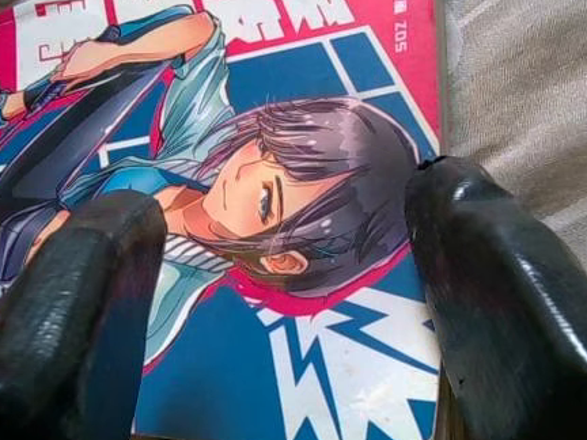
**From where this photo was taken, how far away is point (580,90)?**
Around 4.4 inches

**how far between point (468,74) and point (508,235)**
Around 2.4 inches

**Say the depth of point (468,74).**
Around 4.9 inches

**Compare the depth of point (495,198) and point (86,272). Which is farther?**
Point (495,198)

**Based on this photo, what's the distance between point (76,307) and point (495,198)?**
Around 2.8 inches

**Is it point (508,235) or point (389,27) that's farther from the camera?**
Point (389,27)

